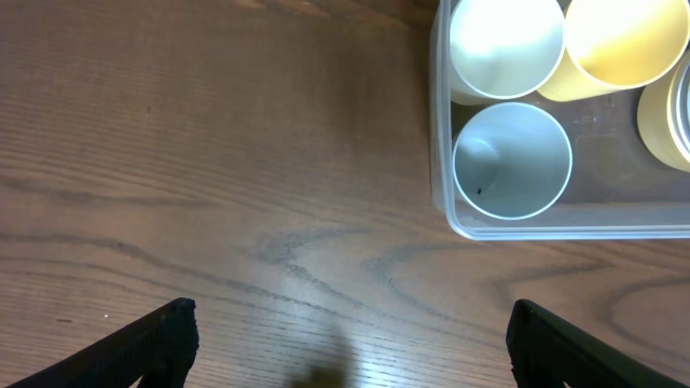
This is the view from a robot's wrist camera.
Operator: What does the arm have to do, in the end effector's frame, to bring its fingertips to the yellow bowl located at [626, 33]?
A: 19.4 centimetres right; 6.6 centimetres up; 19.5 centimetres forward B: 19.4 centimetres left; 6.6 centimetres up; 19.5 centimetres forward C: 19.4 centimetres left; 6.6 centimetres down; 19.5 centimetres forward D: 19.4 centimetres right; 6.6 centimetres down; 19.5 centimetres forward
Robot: A
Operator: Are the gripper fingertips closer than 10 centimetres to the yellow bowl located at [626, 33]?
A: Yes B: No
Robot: B
